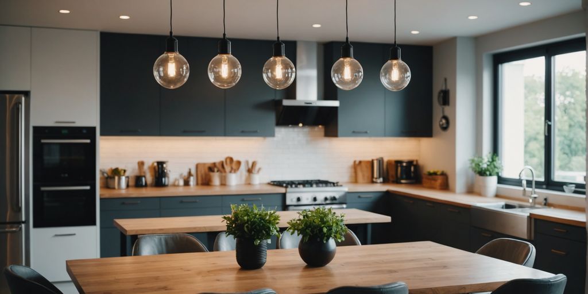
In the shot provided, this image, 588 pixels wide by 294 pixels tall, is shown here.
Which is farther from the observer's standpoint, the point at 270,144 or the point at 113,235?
the point at 270,144

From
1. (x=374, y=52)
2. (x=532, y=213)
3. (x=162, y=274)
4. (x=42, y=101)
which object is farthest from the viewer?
(x=374, y=52)

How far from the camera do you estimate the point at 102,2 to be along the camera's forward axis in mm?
4641

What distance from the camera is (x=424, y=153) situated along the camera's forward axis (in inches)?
282

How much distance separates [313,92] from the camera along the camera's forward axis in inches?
255

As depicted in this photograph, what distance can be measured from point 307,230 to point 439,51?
4367mm

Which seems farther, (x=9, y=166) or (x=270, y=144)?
(x=270, y=144)

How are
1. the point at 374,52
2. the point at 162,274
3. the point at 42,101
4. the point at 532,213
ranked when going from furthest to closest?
the point at 374,52 > the point at 42,101 > the point at 532,213 > the point at 162,274

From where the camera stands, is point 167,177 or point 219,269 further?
point 167,177

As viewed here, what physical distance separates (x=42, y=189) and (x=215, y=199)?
163 centimetres

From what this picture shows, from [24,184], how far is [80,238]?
722mm

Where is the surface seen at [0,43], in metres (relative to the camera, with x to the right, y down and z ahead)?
(-2.74, -0.97, 5.45)

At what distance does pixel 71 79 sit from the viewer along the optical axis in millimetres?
5660

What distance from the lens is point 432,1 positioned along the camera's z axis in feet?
15.3

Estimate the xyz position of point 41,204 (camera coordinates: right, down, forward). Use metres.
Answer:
(-2.38, 0.54, 5.50)

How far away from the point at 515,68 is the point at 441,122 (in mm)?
1043

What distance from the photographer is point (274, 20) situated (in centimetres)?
539

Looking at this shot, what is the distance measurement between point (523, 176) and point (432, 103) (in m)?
1.62

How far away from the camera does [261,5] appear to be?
4.77 m

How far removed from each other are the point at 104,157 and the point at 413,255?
162 inches

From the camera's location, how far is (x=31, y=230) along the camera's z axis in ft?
17.9

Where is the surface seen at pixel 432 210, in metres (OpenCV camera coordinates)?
(1.39, 0.64, 5.86)

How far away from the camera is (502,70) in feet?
20.1
